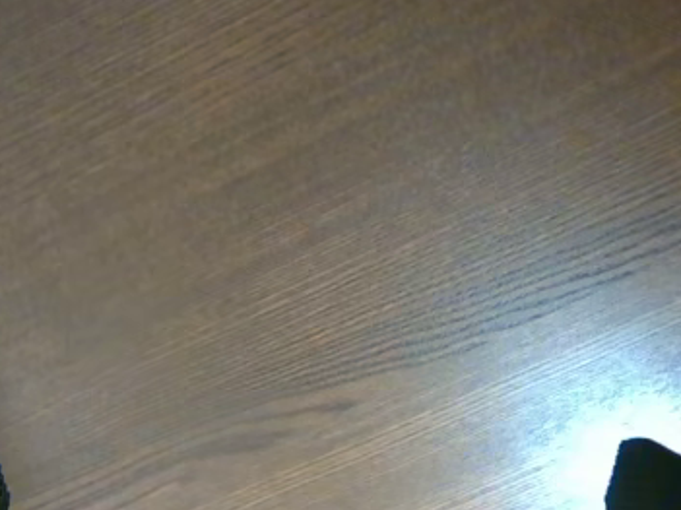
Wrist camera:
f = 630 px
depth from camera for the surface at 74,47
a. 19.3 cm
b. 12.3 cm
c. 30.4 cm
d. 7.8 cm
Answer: c
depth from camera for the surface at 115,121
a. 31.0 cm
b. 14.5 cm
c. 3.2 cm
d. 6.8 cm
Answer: a
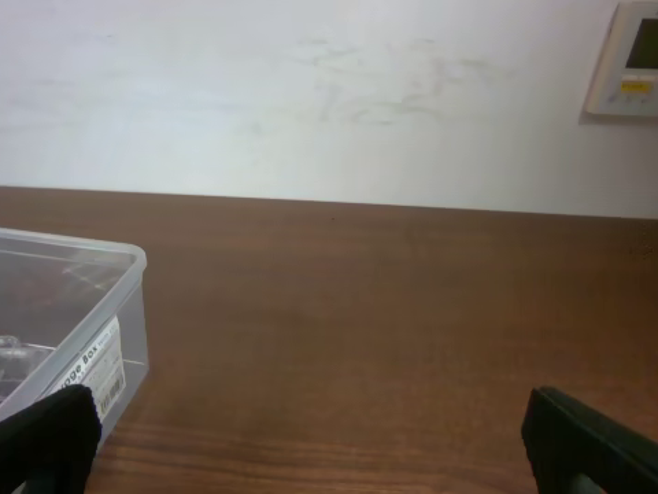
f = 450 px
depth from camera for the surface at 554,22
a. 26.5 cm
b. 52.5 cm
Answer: b
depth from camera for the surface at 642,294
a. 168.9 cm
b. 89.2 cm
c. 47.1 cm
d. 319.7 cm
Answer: c
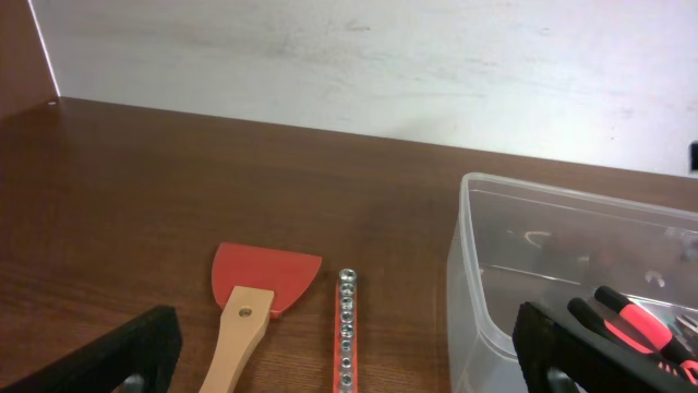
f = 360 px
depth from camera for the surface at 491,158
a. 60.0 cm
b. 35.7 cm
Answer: a
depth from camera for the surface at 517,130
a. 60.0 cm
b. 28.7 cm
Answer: a
